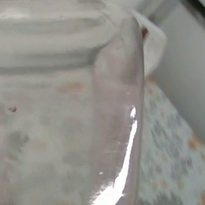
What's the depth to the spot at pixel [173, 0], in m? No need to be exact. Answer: Estimated at 0.90 meters.
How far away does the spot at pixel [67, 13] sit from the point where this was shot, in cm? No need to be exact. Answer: 7 centimeters from the camera.
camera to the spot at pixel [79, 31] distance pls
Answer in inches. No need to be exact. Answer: Around 3 inches.
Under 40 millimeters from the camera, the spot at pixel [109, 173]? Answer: No.
